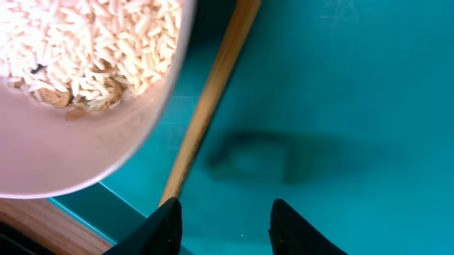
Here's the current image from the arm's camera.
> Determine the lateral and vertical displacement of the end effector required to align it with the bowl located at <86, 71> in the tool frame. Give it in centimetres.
4.8 cm left, 5.6 cm up
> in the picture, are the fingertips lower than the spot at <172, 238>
no
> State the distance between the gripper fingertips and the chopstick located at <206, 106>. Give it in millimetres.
44 mm
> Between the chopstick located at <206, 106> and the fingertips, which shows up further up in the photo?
the chopstick located at <206, 106>
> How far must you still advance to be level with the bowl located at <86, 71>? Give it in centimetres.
0.7 cm
